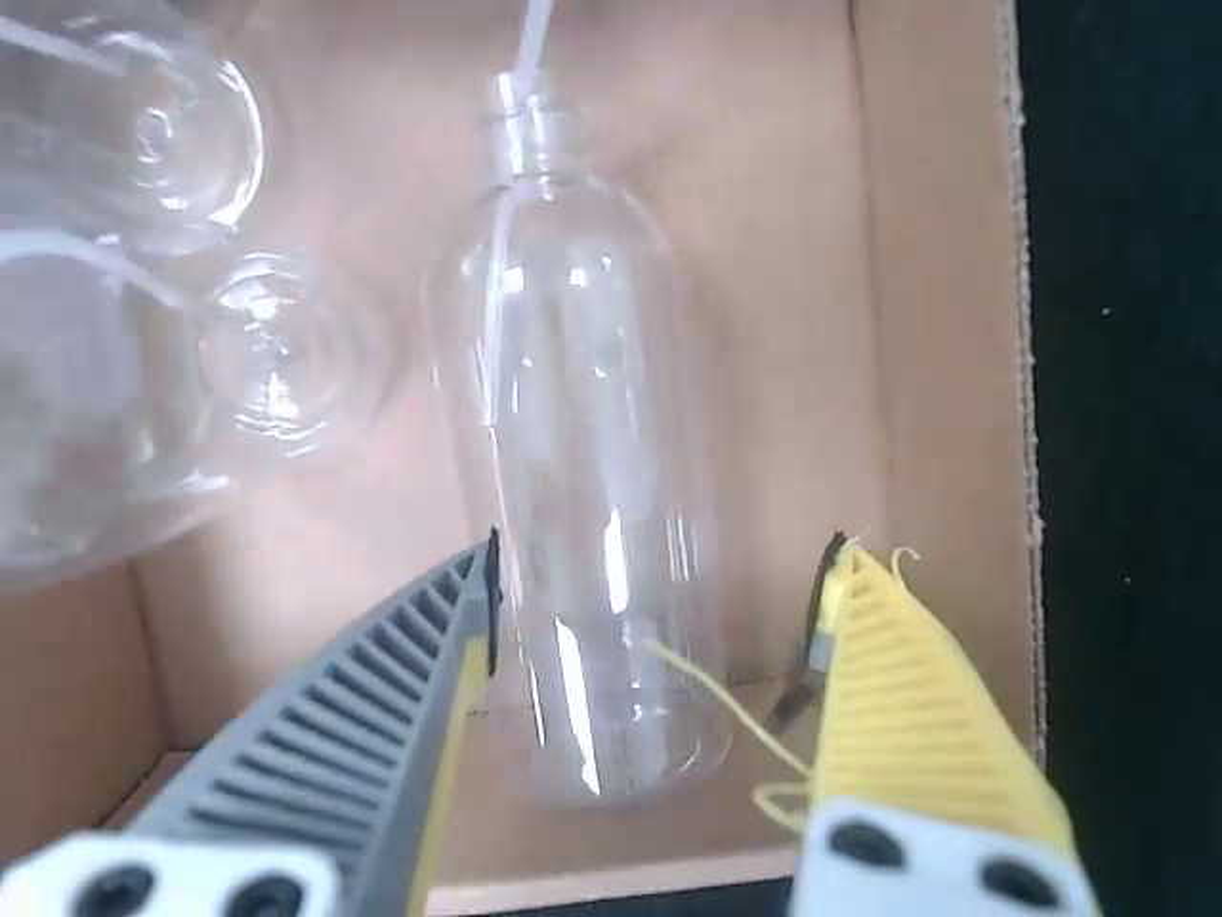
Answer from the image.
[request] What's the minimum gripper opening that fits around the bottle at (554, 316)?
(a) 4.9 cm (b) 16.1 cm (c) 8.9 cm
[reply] (a) 4.9 cm
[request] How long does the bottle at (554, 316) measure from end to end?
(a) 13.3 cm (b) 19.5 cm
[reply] (a) 13.3 cm
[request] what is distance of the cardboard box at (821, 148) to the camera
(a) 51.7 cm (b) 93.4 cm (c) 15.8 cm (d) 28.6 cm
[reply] (c) 15.8 cm
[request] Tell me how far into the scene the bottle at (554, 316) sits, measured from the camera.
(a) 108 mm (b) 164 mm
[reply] (b) 164 mm
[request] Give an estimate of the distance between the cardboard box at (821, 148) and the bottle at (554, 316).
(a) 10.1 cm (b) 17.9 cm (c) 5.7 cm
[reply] (c) 5.7 cm
